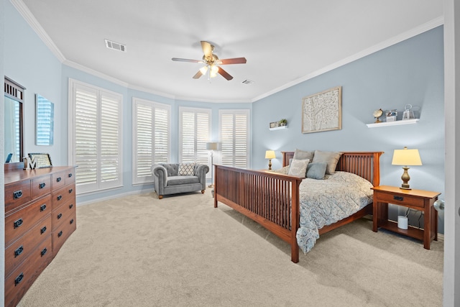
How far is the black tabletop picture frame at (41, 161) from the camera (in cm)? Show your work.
Opposite edges: (27, 154), (52, 166)
Actual span ≈ 35.4 cm
Span in the image = √((52 - 27)² + (166 - 154)²) = 28 px
Focal length ≈ 190 px
Depth = focal length · actual span / span in the image = 190 · 35.4 / 28 = 240.2 cm
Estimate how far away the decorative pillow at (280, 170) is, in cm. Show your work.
Opposite edges: (274, 171), (289, 167)
Actual span ≈ 33.8 cm
Span in the image = √((289 - 274)² + (171 - 167)²) = 16 px
Depth = focal length · actual span / span in the image = 190 · 33.8 / 16 = 401.4 cm
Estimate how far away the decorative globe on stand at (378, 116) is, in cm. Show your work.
Opposite edges: (380, 108), (376, 123)
Actual span ≈ 23.9 cm
Span in the image = √((380 - 376)² + (123 - 108)²) = 16 px
Depth = focal length · actual span / span in the image = 190 · 23.9 / 16 = 283.8 cm
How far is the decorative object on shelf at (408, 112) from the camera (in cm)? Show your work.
Opposite edges: (408, 104), (408, 119)
Actual span ≈ 22.5 cm
Span in the image = 119 - 104 = 15 px
Depth = focal length · actual span / span in the image = 190 · 22.5 / 15 = 285.0 cm
